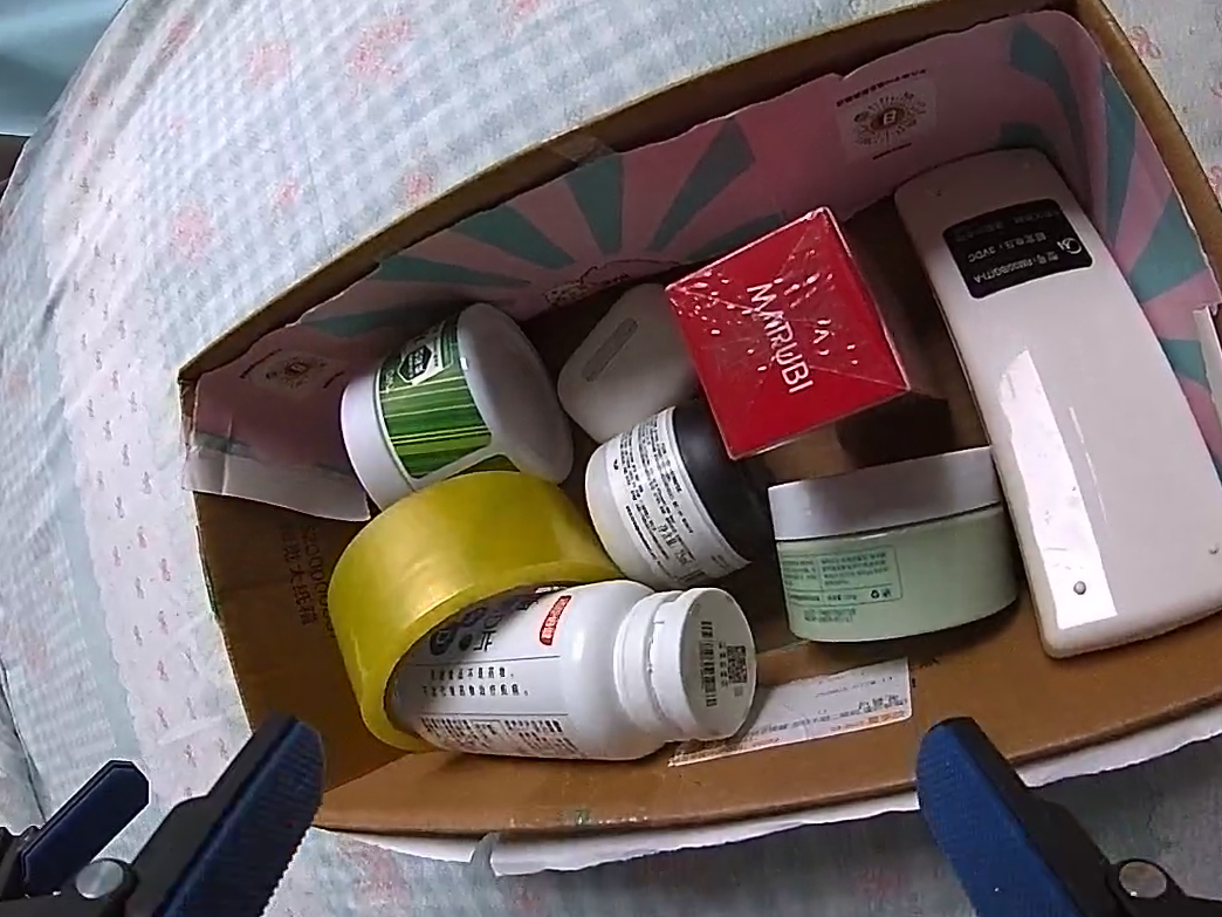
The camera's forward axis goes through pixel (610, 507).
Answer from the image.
<question>Relative to the camera, where is the white bottle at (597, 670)? Axes are x right, y down, z forward; units are m.</question>
<answer>(-0.004, 0.037, 0.177)</answer>
